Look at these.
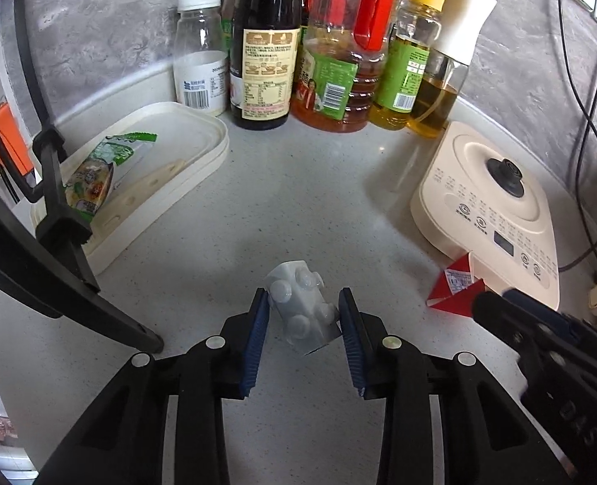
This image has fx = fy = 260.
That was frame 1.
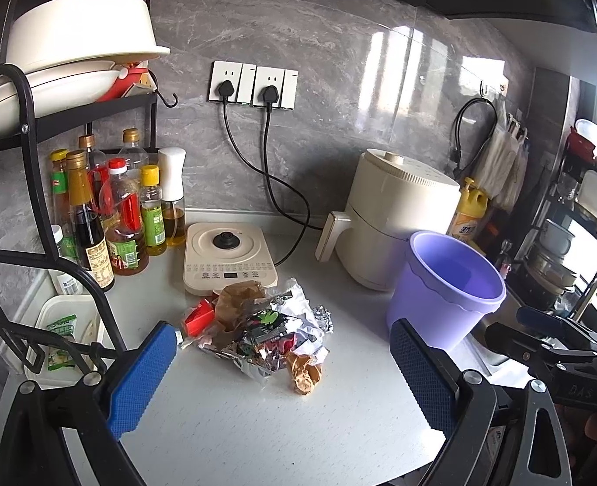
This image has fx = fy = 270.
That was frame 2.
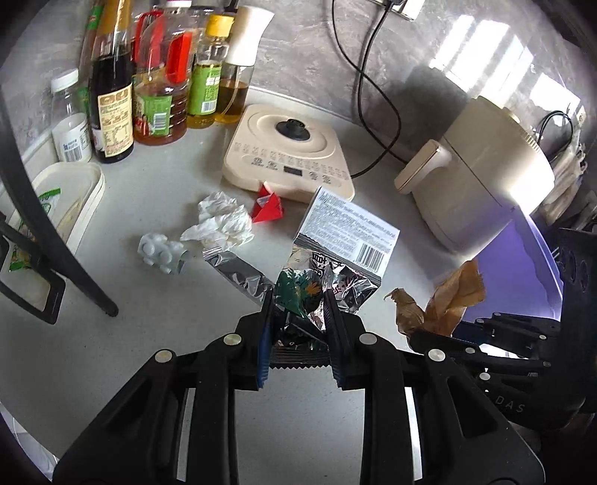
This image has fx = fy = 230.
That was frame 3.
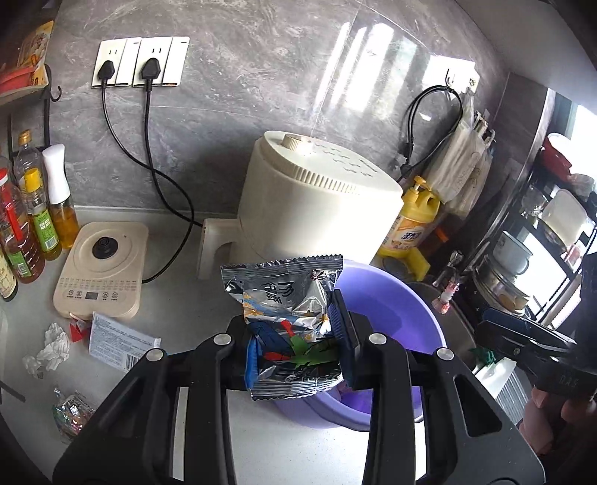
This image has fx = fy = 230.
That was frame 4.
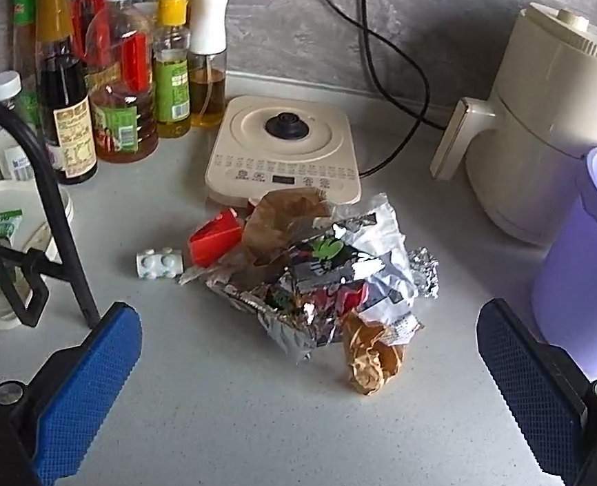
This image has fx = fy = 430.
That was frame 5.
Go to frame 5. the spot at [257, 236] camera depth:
369 millimeters
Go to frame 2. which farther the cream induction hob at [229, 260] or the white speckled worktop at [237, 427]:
the cream induction hob
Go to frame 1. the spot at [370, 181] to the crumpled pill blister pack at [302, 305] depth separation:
93 millimeters
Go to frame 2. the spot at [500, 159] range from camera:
613 millimeters
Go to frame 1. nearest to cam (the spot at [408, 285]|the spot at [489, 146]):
the spot at [408, 285]
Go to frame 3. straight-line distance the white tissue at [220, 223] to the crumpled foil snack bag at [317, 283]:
123 millimeters
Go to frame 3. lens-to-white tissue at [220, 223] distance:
205 millimeters
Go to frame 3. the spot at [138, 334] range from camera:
136 millimeters
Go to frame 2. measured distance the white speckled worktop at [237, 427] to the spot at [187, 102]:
562 millimeters
